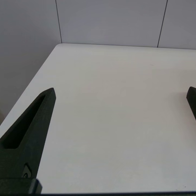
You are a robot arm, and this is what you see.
### I'd like to know which is nearer the camera: pixel (175, 34) or pixel (0, 173). Answer in a sentence.
Pixel (0, 173) is nearer the lens.

### I'd like to know which is nearer the camera: pixel (111, 83) or pixel (58, 25). Answer in a sentence.
Pixel (111, 83) is nearer the lens.

### I'd like to know which is nearer the camera: pixel (182, 97) or pixel (183, 147). Answer in a sentence.
Pixel (183, 147) is nearer the lens.

### Work out how far pixel (139, 37) is from the camera's viewpoint. No need to be exact. Answer in a sentence.
It's 70 centimeters away.

### Let me check the distance from pixel (175, 34) to pixel (0, 173). No need to be exact. Tell me briefly.
76 centimeters

